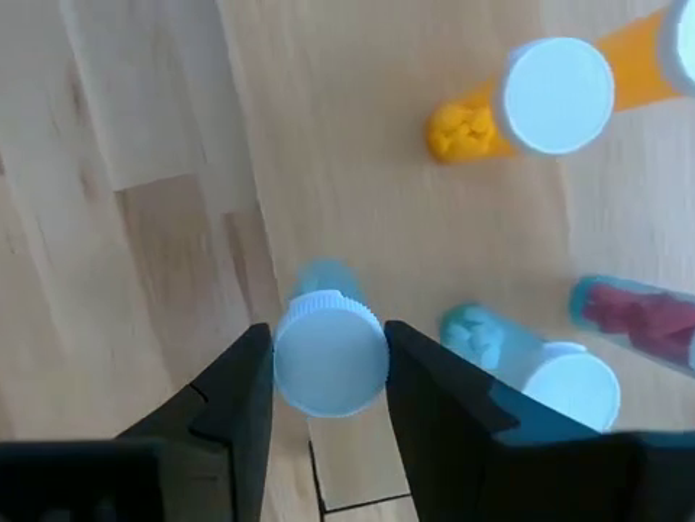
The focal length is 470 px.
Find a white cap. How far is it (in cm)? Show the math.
Pixel: (330, 342)
Opposite edges: (331, 290), (331, 416)
Size in pixels = 416 - 290 = 126 px
Actual size ~ 2.7 cm
Depth = focal length * actual size / size in pixels = 470 * 2.7 / 126 = 10.1 cm
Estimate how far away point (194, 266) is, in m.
0.219
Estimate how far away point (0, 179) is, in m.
0.208
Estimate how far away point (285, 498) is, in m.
0.238
